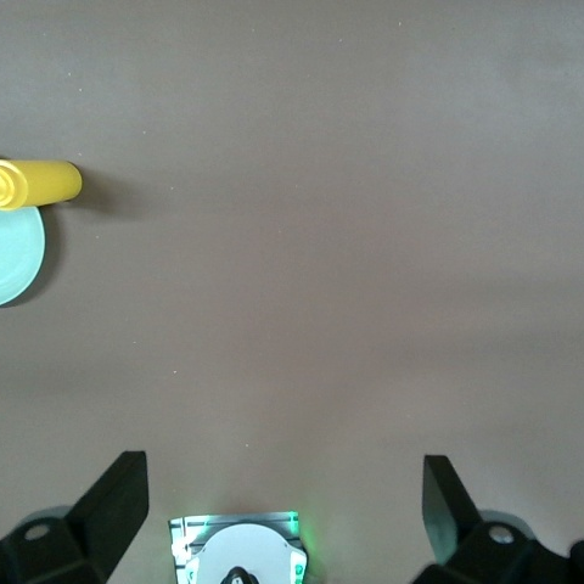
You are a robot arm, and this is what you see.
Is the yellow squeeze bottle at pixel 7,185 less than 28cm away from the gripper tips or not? no
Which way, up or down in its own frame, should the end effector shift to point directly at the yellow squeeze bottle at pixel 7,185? up
